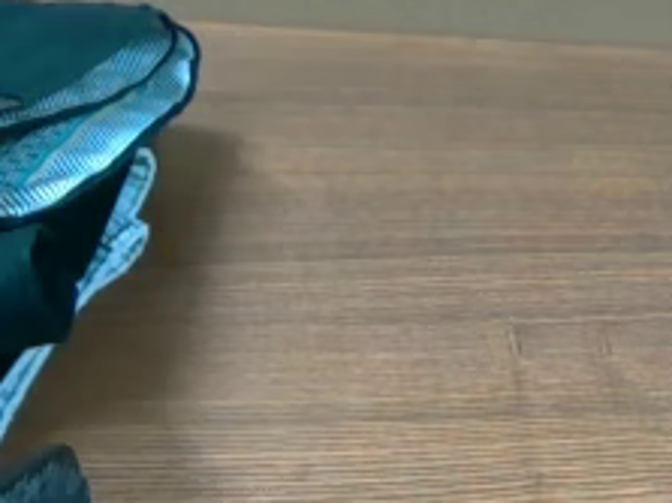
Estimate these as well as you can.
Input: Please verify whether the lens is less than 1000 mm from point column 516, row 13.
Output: yep
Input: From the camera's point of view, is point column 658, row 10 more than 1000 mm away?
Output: nope
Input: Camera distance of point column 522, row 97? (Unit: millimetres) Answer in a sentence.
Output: Point column 522, row 97 lies at roughly 543 mm from the camera.
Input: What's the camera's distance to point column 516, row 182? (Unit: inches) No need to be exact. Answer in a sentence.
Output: Point column 516, row 182 lies at roughly 19 in from the camera.
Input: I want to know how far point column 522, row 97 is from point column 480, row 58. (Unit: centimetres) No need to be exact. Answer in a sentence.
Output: As the crow flies, point column 522, row 97 to point column 480, row 58 is 6 cm.
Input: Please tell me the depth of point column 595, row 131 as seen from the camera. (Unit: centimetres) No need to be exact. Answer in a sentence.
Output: In this image, the depth of point column 595, row 131 is roughly 52 cm.
